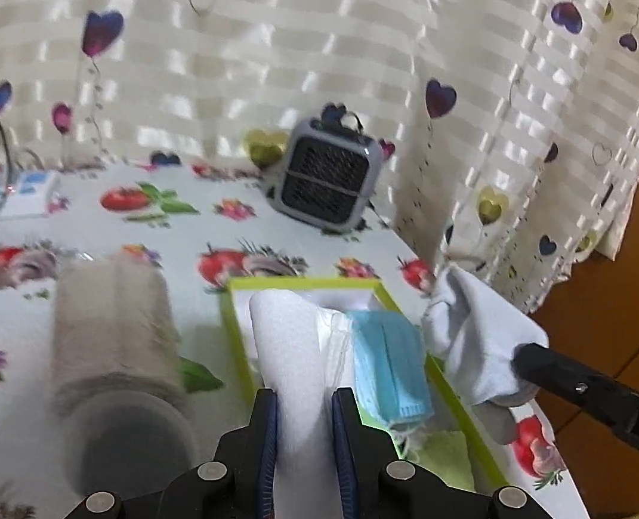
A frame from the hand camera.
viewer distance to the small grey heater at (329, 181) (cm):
44.3
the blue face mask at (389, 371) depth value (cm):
23.3
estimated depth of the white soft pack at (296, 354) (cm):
12.9
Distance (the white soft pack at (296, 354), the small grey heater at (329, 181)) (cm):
34.1
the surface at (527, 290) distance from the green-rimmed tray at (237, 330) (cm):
81.9
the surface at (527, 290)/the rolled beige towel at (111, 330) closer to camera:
rolled beige towel at (111, 330)
